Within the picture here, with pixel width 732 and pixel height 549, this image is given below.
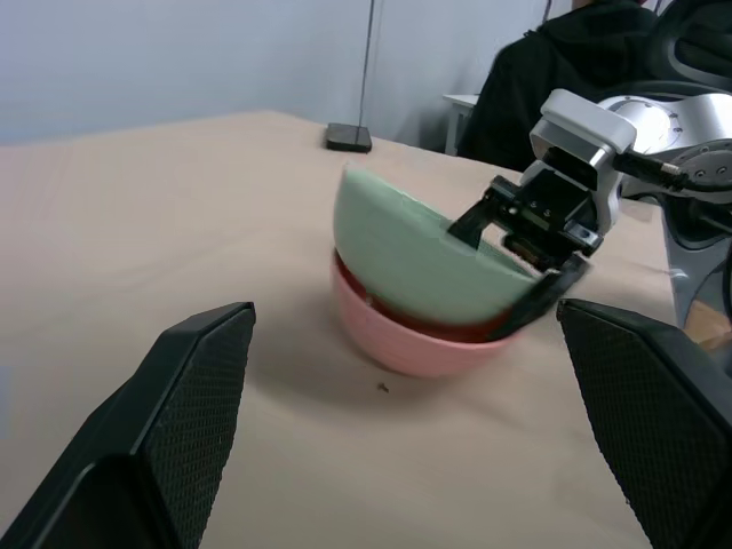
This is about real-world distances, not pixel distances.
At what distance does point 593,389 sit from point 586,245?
187 millimetres

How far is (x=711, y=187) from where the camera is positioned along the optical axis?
0.982 ft

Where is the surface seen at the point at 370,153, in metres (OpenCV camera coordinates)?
(0.007, -0.218, 0.800)

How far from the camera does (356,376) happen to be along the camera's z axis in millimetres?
296

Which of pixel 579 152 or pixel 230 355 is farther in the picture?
pixel 579 152

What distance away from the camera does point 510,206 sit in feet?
0.880

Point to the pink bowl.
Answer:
(413, 342)

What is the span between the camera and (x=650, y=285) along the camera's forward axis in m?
0.483

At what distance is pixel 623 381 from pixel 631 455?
12 mm

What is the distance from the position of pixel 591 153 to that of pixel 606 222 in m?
0.057

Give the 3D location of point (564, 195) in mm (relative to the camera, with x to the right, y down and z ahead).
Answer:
(113, -46, 255)

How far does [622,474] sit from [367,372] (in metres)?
0.230

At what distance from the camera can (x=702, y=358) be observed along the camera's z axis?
0.223ft

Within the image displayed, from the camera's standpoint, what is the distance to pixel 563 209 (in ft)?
0.824

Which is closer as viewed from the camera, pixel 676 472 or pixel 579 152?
pixel 676 472

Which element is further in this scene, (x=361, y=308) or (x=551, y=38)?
(x=551, y=38)

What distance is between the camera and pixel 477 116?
948mm

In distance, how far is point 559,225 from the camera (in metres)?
0.251
